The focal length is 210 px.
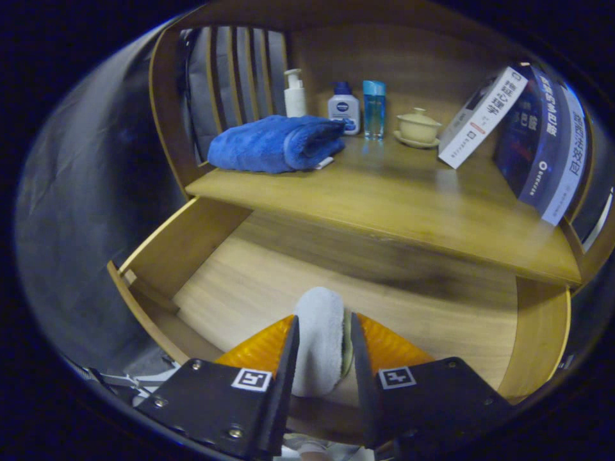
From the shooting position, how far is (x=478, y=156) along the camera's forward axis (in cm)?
27.7

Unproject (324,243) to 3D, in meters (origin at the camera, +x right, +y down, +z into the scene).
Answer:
(0.025, 0.022, 0.308)

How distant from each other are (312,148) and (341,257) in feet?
0.551

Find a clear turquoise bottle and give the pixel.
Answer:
(373, 107)

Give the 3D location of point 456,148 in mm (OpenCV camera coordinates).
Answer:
(203, -137, 217)

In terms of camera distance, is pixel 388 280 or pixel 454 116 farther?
pixel 454 116

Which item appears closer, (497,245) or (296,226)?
(497,245)

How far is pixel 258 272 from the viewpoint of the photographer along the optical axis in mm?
288

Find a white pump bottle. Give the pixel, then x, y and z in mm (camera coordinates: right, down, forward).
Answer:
[295, 95], at (-32, -304, 328)

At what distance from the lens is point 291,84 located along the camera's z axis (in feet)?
1.036

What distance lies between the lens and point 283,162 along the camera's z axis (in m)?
0.228

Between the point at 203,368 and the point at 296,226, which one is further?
the point at 296,226

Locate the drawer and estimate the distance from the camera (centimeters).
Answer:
(271, 275), 28.0 centimeters

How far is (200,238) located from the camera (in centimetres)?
30.3

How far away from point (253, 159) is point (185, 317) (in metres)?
0.268

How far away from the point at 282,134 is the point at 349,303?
9.43 inches

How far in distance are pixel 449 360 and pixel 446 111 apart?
46.9cm

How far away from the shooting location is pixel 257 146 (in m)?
0.227

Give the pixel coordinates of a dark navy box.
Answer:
(543, 144)

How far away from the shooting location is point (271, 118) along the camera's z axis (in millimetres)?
319

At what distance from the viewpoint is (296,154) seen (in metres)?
0.215

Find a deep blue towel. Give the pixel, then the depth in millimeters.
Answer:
[274, 144], 219 millimeters

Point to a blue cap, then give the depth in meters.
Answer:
(342, 89), 0.306 meters
